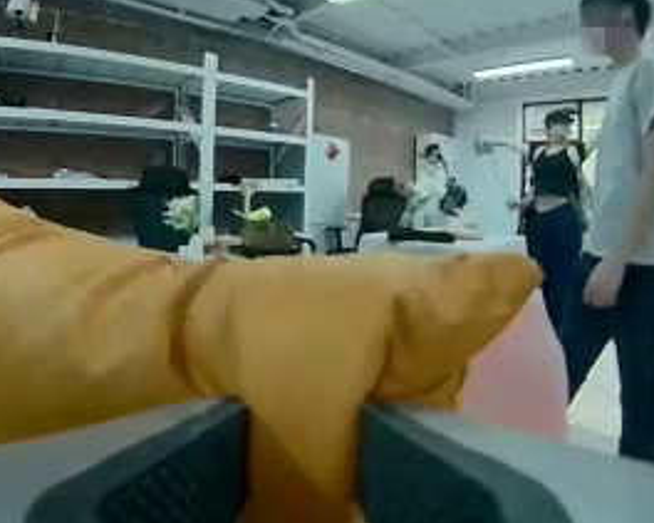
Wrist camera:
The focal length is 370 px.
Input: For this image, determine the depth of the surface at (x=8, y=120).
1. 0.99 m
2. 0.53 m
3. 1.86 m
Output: 3.
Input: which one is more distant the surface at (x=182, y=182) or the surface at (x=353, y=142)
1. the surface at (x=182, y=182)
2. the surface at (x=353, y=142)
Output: 2.
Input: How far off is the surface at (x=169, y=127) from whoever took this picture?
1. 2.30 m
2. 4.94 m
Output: 1.
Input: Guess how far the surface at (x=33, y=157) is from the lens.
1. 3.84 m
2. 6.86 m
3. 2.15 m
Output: 3.
